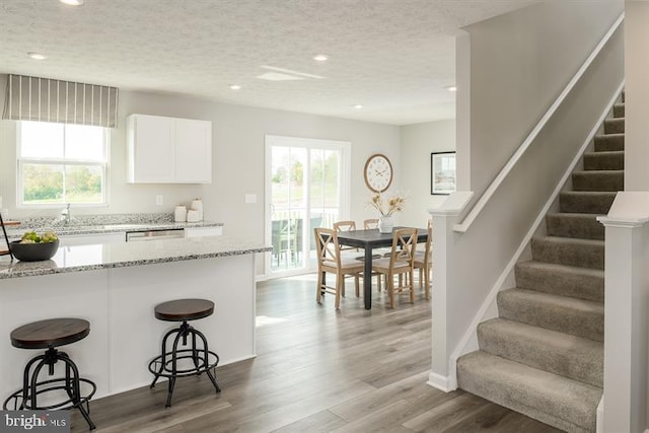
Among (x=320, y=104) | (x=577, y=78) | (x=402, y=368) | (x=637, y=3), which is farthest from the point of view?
(x=320, y=104)

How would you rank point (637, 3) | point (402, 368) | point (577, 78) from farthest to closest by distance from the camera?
1. point (577, 78)
2. point (402, 368)
3. point (637, 3)

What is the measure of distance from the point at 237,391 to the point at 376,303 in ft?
8.54

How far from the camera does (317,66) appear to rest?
4.26 meters

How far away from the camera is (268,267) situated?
6.72 m

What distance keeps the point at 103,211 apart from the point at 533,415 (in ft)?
15.6

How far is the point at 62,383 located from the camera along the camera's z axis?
2.81m

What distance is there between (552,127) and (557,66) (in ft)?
1.90

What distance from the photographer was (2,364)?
8.54 ft

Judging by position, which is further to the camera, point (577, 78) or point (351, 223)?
point (351, 223)

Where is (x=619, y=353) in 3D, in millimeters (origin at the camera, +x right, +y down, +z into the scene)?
(1464, 680, 2281)

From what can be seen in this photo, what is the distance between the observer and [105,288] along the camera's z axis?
9.71ft

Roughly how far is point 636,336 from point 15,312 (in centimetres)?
335

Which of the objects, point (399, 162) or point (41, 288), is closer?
point (41, 288)

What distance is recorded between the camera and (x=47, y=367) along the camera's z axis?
2736mm

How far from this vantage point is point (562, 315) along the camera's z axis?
3.04 metres

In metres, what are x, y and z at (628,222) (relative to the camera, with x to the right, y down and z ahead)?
(1.47, 0.03, 2.22)

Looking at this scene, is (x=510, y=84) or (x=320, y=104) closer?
(x=510, y=84)

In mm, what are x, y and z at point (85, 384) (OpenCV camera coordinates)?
(-1503, 1060, 2889)

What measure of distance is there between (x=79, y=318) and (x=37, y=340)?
432mm

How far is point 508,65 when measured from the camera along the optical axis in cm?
350

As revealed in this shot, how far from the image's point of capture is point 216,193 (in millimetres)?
6160

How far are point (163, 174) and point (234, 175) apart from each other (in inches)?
45.8
